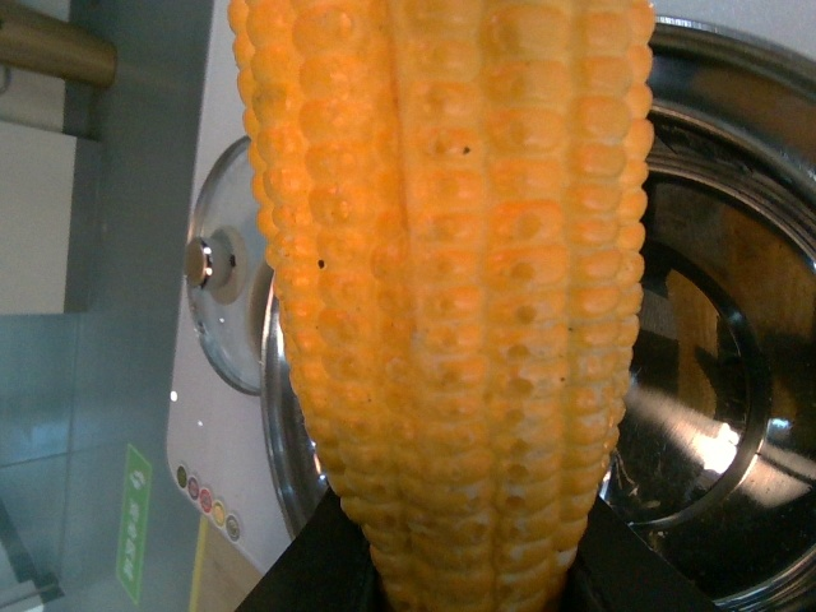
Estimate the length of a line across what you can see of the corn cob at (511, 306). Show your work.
Real size ≈ 4.5 cm
Endpoints: (281, 306), (640, 306)
Size in pixels = 640 − 281 = 359 px
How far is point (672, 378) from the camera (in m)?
0.215
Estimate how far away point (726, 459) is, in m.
0.204
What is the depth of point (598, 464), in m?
0.064
